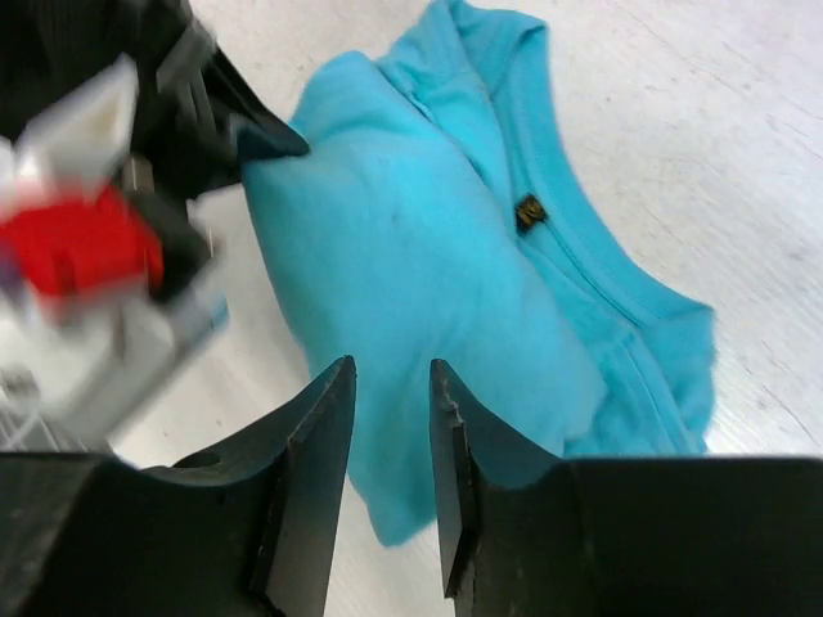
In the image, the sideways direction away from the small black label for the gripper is left.
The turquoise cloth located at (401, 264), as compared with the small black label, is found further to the left in the image.
